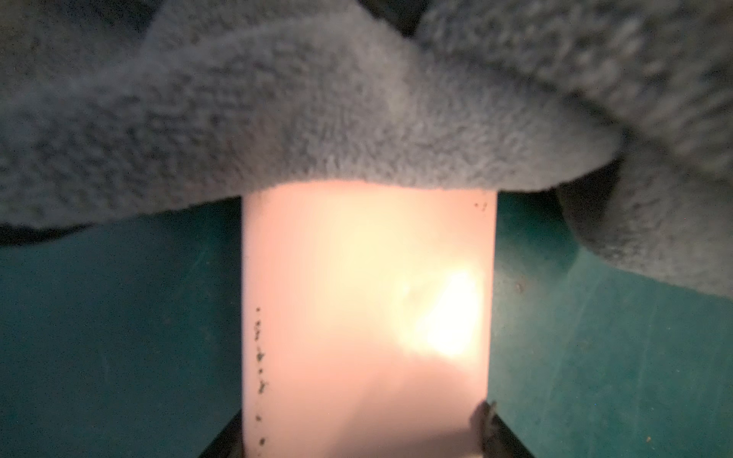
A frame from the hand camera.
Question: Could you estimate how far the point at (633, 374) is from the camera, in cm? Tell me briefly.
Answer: In this image, the depth of the point at (633, 374) is roughly 11.3 centimeters.

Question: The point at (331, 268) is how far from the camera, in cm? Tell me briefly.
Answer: Seen from the camera, the point at (331, 268) lies at a depth of 6.8 centimeters.

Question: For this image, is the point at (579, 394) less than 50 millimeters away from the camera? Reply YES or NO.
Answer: NO

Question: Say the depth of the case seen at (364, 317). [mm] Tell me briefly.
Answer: The range from the camera to the case seen at (364, 317) is 70 millimeters.

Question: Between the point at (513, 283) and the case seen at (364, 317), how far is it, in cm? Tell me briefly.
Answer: The distance of the case seen at (364, 317) from the point at (513, 283) is about 6.9 centimeters.

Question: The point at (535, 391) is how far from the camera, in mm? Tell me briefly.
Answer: The point at (535, 391) has a depth from the camera of 108 millimeters.

